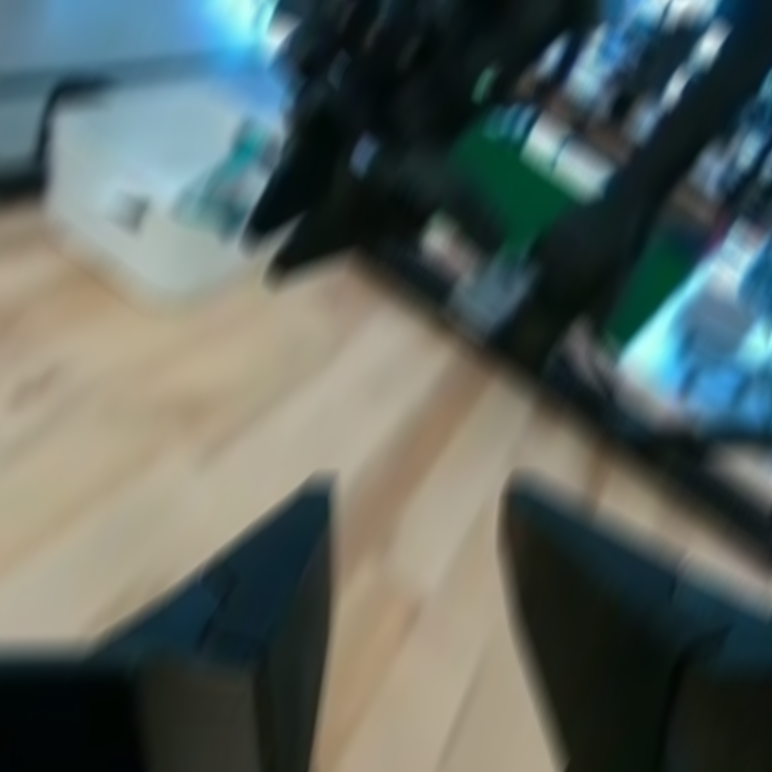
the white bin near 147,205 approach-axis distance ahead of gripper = 37.4 cm
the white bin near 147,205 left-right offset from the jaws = Left 14.9 cm
